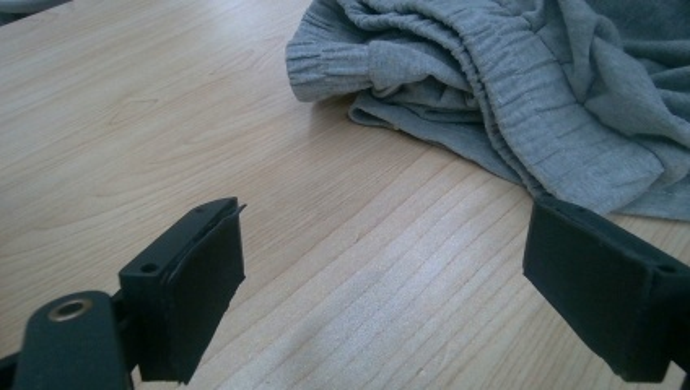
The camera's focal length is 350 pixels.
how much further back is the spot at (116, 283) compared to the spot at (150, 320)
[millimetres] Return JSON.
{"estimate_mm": 92}
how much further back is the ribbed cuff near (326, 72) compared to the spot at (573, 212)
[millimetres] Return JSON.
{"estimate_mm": 102}
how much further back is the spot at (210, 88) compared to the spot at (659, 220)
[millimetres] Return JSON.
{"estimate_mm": 70}
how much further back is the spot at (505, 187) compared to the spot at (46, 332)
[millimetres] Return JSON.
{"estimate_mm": 118}
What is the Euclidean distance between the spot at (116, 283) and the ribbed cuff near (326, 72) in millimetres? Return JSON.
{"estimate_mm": 142}
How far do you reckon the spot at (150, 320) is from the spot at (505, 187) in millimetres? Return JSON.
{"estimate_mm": 159}
